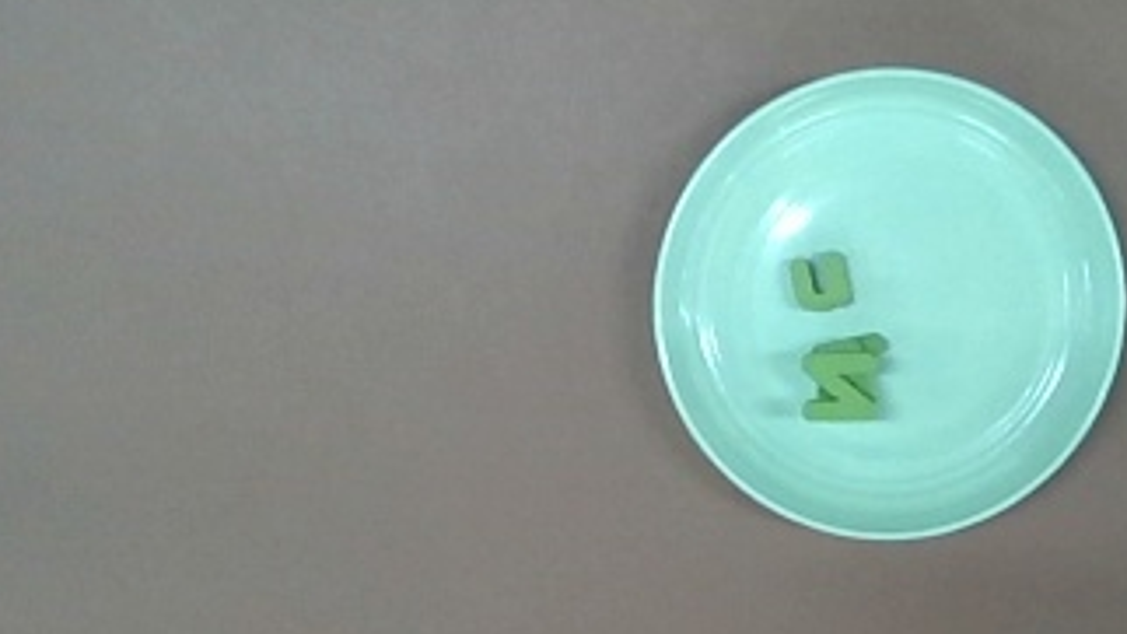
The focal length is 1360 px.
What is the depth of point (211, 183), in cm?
60.6
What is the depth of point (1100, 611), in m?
0.62
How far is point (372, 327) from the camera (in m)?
0.61
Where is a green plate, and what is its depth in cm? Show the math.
Position in the image: (971, 229)
Endpoints: (656, 304), (1125, 304)
Size in pixels = 1125 - 656 = 469 px
True size ≈ 20.0 cm
Distance = focal length * true size / size in pixels = 1360 * 20.0 / 469 = 58.0 cm
